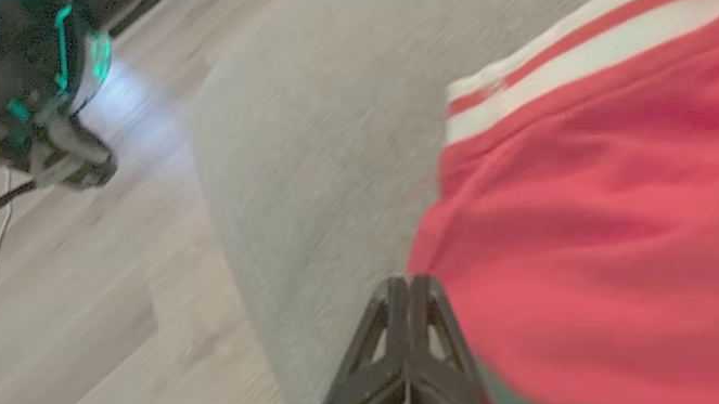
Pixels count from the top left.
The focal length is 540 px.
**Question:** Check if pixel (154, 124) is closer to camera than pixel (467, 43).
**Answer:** Nope

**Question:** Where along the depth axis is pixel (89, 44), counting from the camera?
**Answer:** Roughly 5.4 in

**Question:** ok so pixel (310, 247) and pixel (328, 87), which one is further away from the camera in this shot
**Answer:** Pixel (328, 87)

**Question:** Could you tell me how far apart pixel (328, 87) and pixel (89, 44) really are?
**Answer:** Roughly 6.8 in

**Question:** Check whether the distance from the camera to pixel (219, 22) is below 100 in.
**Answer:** Yep

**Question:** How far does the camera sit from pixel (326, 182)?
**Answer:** Roughly 10.0 in

